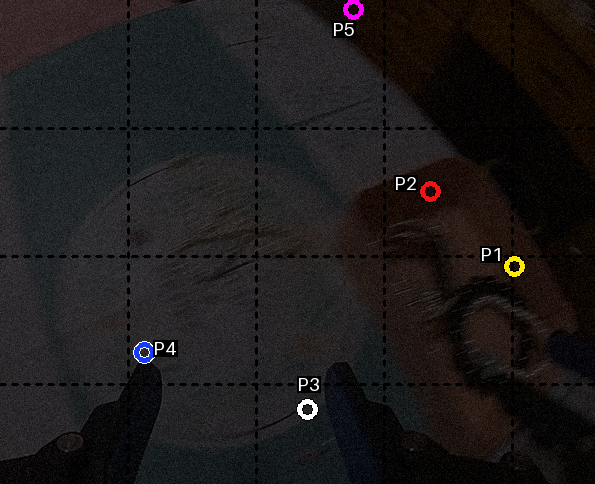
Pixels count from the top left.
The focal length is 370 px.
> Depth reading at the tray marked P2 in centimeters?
28 centimeters.
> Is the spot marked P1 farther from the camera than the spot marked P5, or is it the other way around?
The spot marked P5.
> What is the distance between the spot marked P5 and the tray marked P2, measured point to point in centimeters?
94 centimeters.
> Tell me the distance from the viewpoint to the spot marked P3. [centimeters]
21 centimeters.
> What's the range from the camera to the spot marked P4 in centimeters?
21 centimeters.
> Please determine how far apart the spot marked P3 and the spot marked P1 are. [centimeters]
19 centimeters.
